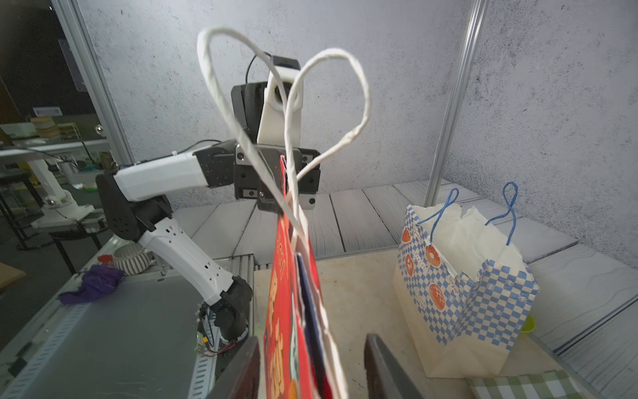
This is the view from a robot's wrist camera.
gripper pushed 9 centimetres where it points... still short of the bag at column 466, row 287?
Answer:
yes
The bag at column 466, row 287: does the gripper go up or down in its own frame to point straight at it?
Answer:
down
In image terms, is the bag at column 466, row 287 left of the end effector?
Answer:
no
